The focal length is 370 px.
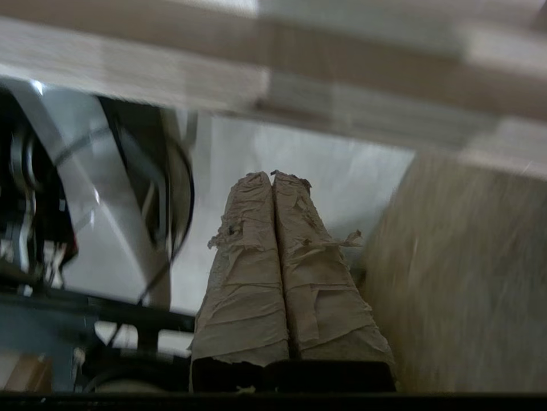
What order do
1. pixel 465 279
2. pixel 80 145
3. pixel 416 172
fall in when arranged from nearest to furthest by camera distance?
pixel 80 145, pixel 465 279, pixel 416 172

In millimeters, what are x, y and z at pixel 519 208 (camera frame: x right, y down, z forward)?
(290, 4, 457)

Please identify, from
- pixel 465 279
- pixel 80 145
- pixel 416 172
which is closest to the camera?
pixel 80 145

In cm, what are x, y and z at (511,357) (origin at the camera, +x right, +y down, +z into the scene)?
(27.0, 17.4, 43.8)

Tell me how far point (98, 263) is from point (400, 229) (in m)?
0.559

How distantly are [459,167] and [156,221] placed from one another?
18.92 inches

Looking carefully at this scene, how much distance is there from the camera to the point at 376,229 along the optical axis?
0.828 meters

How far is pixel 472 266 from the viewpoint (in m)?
0.522

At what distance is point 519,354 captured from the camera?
1.402ft

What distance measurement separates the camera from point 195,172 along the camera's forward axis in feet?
2.389

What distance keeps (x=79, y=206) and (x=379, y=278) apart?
1.972 feet

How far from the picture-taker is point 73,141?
420 mm

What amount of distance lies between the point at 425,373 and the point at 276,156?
438mm

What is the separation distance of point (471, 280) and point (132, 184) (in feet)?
1.607

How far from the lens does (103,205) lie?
0.487 metres

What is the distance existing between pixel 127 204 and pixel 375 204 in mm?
495

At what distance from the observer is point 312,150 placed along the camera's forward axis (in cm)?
68.3

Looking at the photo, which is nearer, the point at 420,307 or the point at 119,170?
the point at 119,170

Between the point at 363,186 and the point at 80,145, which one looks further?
the point at 363,186

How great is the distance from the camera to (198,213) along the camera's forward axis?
806mm

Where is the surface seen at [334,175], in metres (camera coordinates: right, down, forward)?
(0.115, -0.057, 0.722)

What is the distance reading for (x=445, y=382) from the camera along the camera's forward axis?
0.540 m

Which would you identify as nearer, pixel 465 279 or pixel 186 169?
pixel 465 279
